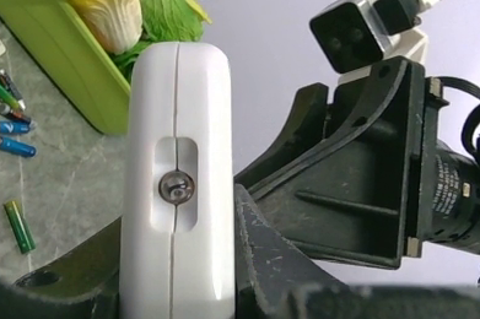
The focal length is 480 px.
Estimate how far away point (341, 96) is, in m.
0.274
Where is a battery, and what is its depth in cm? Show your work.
Position in the image: (23, 239)
Opposite edges: (8, 201), (29, 251)
Apparent span = √((29 − 8)² + (251 − 201)²) = 54 px
True span ≈ 4.3 cm
Depth = focal length × true span ÷ apparent span = 480 × 4.3 ÷ 54 = 38.2 cm
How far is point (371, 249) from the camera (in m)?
0.214
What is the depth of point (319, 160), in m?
0.212
